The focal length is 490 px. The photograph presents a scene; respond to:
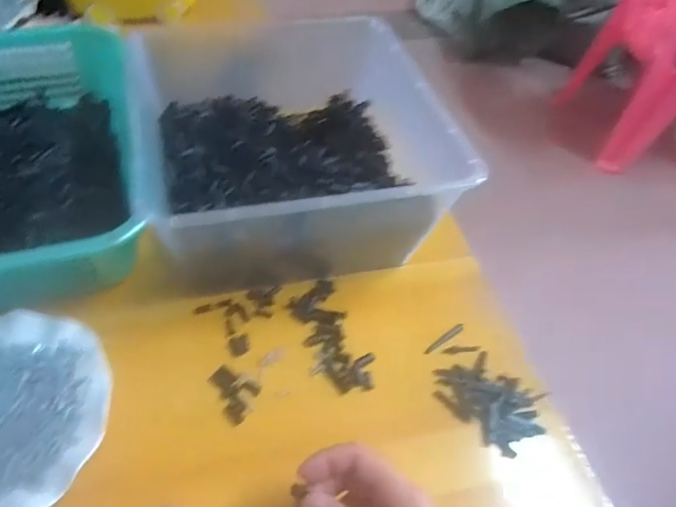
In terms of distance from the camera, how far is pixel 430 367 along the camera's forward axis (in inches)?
18.90

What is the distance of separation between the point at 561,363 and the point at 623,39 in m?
1.288

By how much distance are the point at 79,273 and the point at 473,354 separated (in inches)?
14.93

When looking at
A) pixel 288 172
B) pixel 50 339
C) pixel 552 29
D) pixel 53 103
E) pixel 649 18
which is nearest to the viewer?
pixel 50 339

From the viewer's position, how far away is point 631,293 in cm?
187.2

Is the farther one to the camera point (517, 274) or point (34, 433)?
point (517, 274)

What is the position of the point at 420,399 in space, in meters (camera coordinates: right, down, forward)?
(0.073, 0.132, 0.457)

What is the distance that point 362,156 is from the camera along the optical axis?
571mm

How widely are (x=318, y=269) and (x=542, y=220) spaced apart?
1740 millimetres

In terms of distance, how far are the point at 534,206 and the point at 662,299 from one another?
20.93 inches

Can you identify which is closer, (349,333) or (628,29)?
(349,333)

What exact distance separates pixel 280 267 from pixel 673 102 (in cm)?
125.8

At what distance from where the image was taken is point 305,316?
19.24 inches

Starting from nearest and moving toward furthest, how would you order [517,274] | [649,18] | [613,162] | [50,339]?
[50,339], [649,18], [613,162], [517,274]

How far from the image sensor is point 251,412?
425mm

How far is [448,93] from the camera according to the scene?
1911 millimetres

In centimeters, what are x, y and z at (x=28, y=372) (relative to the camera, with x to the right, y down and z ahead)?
(-26.2, 10.1, 39.6)

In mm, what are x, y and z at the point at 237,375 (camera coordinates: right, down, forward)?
(-92, 111, 442)

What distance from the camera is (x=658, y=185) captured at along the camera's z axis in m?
1.734

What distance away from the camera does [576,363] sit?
2080 millimetres

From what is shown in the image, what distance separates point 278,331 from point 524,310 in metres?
1.870

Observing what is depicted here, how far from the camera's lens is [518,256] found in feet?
7.165

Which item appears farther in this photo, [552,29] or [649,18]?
[552,29]
